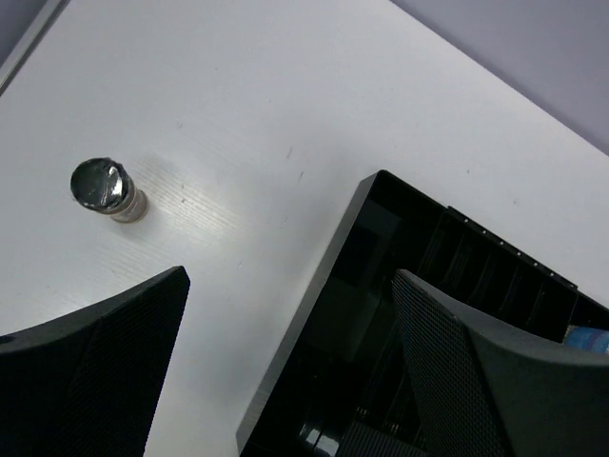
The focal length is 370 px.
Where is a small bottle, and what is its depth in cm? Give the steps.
Location: (102, 186)
Edges: (99, 212), (122, 166)
Apparent size = √((122 − 99)² + (212 − 166)²) = 51 px
Physical size ≈ 3.9 cm
Depth = focal length × physical size ÷ apparent size = 370 × 3.9 ÷ 51 = 28.3 cm
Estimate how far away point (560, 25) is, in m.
0.412
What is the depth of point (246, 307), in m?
0.397
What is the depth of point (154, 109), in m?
0.388
